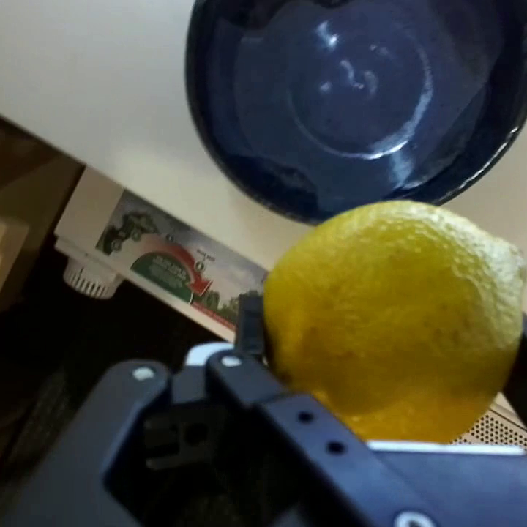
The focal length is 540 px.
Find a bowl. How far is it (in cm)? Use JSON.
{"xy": [258, 157], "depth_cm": 32.9}
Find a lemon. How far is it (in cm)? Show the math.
Position in the image: (393, 315)
Edge pixels: (283, 256), (506, 380)
Span in pixels = sqrt((506 - 283)^2 + (380 - 256)^2) = 255 px
Actual span ≈ 6.4 cm
Depth = focal length * actual span / span in pixels = 540 * 6.4 / 255 = 13.6 cm
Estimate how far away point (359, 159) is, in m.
0.329
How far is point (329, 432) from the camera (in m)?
0.090
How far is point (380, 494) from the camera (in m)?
0.074
